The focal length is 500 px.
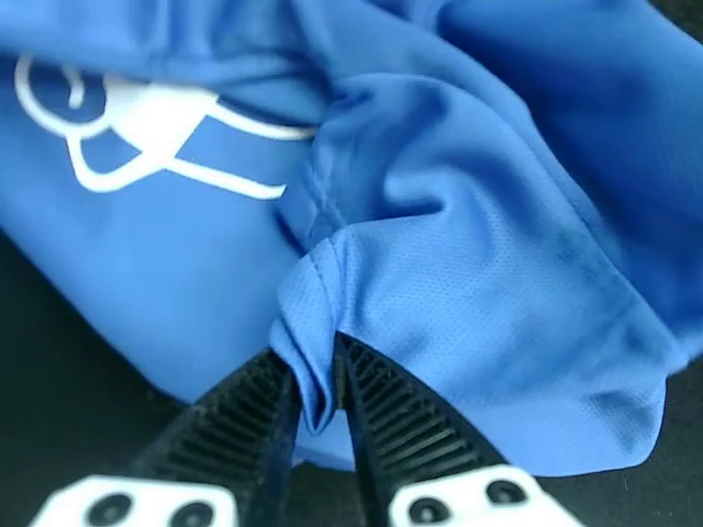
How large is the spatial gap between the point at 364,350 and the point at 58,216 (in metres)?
0.113

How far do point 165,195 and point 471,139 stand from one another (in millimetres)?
100

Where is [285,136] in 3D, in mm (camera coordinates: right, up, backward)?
(-21, 40, -169)

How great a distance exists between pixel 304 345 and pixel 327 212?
0.174 ft

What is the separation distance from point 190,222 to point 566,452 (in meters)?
0.145

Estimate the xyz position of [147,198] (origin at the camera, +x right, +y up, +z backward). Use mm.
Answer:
(-66, 19, -166)

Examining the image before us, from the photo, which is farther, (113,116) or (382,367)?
(113,116)

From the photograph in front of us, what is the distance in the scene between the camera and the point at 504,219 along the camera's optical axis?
15.4cm

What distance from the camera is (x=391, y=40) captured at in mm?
155

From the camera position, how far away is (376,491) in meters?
0.081

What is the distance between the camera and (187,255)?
166 mm

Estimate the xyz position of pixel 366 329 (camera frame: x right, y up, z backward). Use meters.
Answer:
(0.006, -0.022, -0.146)

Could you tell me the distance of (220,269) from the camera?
16.6 centimetres

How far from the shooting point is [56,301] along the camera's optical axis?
0.182 meters

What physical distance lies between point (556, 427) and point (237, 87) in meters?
0.152

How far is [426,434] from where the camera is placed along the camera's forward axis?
0.091 metres

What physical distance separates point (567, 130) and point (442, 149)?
44 millimetres

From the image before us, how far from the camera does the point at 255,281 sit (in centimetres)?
16.5

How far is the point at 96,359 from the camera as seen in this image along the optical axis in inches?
7.25

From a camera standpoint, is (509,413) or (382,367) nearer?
(382,367)

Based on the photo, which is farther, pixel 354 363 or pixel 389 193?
pixel 389 193
